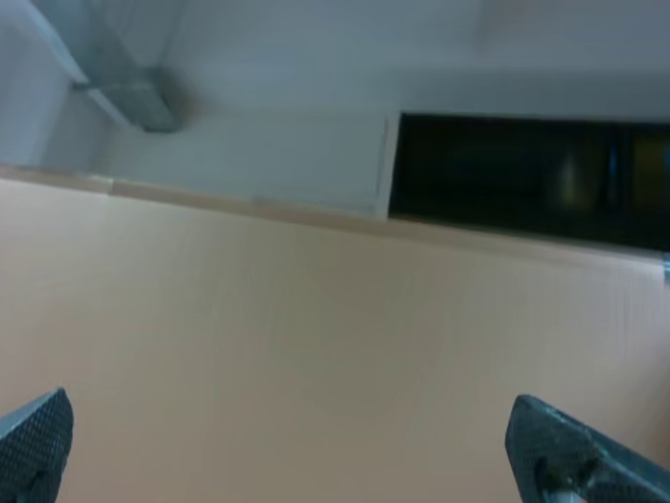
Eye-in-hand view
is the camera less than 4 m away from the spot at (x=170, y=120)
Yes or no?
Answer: yes
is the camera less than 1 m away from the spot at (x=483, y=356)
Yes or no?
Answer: yes
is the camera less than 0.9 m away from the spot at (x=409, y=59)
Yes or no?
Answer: no
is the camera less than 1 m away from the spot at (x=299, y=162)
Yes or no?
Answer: no
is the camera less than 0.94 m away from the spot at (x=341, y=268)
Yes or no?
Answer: yes
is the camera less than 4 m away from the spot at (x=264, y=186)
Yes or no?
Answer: yes
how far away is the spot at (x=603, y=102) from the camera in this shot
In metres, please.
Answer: 1.78
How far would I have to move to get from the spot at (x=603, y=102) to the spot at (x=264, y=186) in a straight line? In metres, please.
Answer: 1.37
